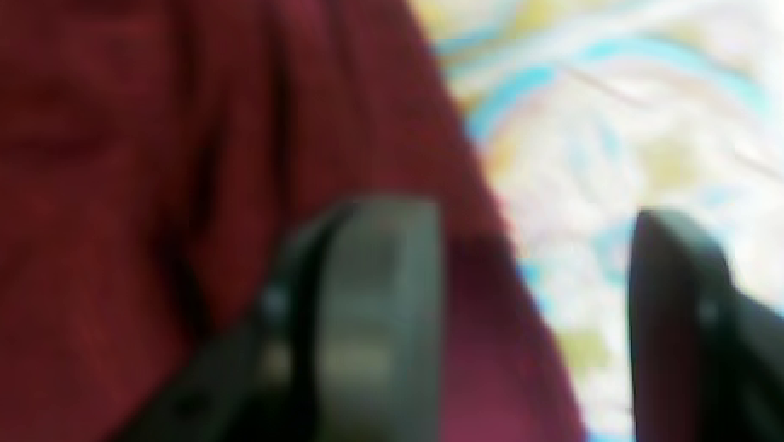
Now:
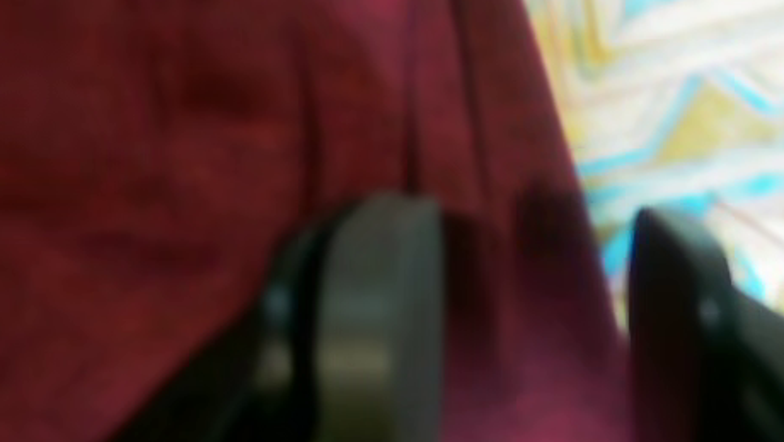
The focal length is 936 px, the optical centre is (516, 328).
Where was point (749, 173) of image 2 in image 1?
[589, 39]
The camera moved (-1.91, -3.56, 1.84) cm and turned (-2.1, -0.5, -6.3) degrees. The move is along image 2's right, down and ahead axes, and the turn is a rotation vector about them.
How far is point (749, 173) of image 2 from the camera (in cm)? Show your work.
Same point in image 1: (589, 39)
Lens distortion: small
With the camera's turn undone = (589, 39) rotated by (2.1, 0.5, 6.3) degrees = (632, 11)
Parallax in y = 11 − 173 = -162 px
Pixels from centre = 11 − 328 = -317 px
Depth = (focal length × move down − pixels from centre × move ahead) / parallax = (936 × (-3.56) − (-317) × 1.84) / (-162) = (-3332.16 − (-583.28)) / (-162) = -2748.88 / (-162) = 17.0 cm
